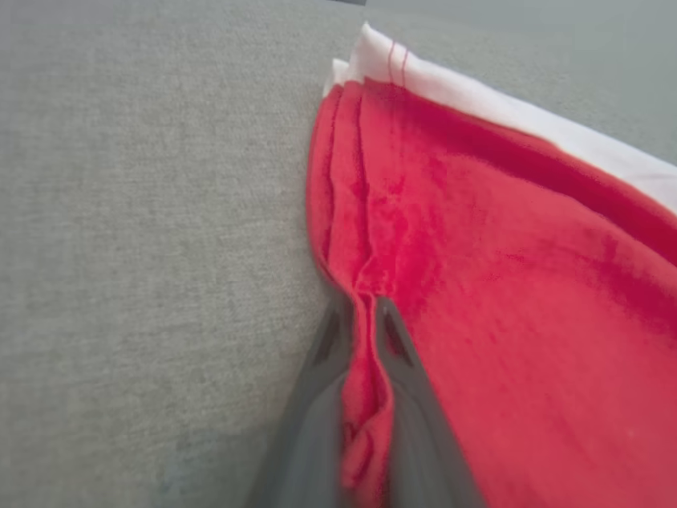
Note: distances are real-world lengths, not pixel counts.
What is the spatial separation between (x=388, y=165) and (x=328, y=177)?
0.020 metres

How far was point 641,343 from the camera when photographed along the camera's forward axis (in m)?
0.110

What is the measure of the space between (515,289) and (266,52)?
132 millimetres

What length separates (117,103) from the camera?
0.128 metres

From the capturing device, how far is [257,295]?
4.09 inches

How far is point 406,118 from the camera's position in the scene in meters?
0.141

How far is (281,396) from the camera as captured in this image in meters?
0.092

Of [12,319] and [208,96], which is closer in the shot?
[12,319]

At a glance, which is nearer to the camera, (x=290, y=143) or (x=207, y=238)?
(x=207, y=238)

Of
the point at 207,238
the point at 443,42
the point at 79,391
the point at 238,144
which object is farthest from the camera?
the point at 443,42

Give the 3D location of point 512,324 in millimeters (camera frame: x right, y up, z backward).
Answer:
(49, -20, -105)

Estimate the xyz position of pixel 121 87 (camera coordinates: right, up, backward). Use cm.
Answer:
(-6.9, 5.3, -13.3)

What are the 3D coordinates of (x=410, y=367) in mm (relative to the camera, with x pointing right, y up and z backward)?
(15, -24, -78)

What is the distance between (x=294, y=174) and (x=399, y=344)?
6.9 cm

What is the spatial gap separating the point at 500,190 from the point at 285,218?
7.2 centimetres

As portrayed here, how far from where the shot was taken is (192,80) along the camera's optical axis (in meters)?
0.142

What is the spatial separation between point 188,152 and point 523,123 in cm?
11.0

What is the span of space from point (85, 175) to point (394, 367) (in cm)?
9.7

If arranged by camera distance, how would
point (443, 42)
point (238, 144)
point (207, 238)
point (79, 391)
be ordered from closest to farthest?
point (79, 391)
point (207, 238)
point (238, 144)
point (443, 42)

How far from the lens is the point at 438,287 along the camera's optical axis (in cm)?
10.7

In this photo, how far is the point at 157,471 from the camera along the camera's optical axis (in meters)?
0.079

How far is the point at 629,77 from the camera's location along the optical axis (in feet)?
0.940

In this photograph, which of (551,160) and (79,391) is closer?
(79,391)
